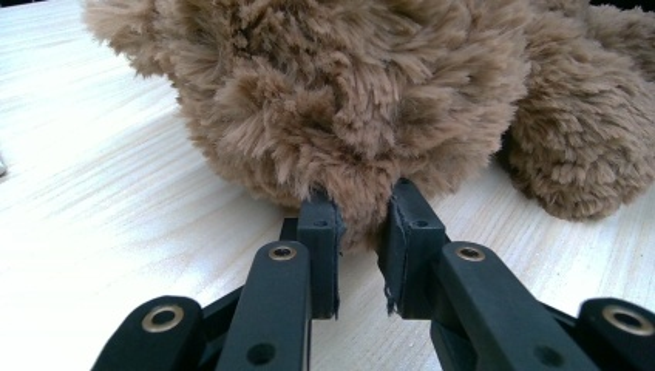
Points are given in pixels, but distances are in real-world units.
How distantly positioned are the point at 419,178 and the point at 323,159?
3.2cm

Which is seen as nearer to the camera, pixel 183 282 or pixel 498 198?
pixel 183 282

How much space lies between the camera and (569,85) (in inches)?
4.76

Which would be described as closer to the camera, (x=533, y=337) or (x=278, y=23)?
(x=533, y=337)

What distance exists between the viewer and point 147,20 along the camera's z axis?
8.9cm

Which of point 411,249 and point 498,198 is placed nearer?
point 411,249

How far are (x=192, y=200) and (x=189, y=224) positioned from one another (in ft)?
0.049

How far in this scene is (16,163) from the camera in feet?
0.564

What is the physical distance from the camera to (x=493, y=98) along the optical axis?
88 millimetres

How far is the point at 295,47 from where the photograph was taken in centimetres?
7.9

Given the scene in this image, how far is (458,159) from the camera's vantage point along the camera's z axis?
0.098 metres

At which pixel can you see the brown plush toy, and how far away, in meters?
(371, 99), 0.082 meters

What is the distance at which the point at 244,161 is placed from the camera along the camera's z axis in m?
0.093

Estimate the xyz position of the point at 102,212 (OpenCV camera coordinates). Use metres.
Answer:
(-0.103, 0.012, 0.152)

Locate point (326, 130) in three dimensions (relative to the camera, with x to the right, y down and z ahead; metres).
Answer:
(0.000, -0.014, 0.087)

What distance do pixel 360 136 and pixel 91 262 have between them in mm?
123

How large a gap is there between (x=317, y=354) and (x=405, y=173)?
7.0 centimetres

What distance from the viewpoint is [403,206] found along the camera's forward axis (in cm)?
8.4
